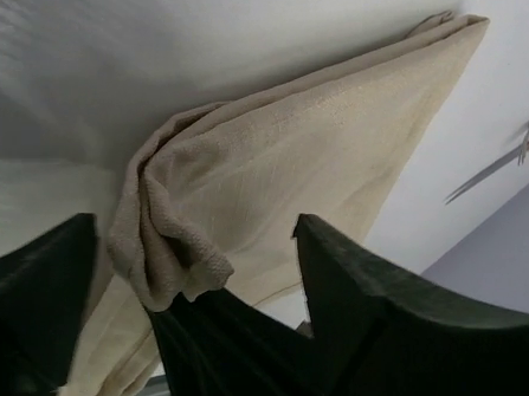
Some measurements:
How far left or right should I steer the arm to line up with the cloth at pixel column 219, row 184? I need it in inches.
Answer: right 0.3
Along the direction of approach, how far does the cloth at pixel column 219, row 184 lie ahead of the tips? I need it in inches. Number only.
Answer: 1.5
